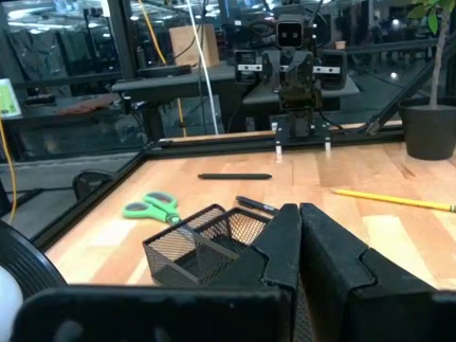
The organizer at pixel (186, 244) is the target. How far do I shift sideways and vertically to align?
104 mm to the left, then 173 mm down.

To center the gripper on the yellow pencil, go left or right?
Right.

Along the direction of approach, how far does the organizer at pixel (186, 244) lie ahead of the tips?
243 mm.

